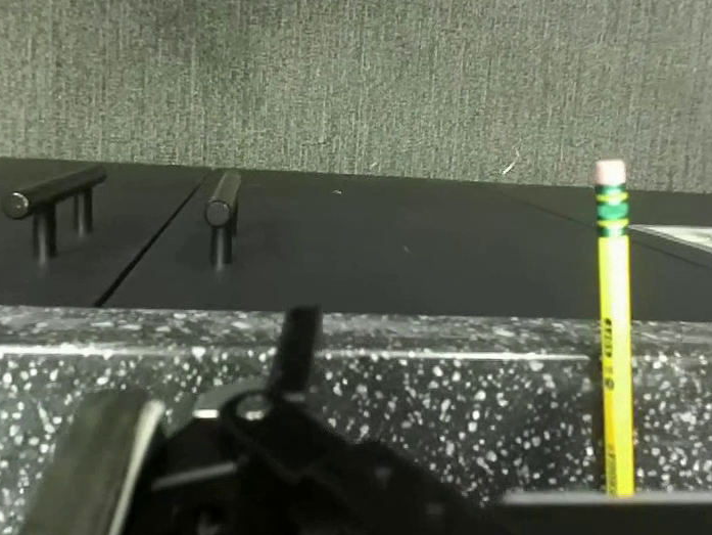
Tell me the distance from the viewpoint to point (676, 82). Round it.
43 inches.
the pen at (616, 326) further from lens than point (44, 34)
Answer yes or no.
No.
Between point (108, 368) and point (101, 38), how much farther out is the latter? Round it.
32 inches.
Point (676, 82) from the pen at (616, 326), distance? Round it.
41 inches.
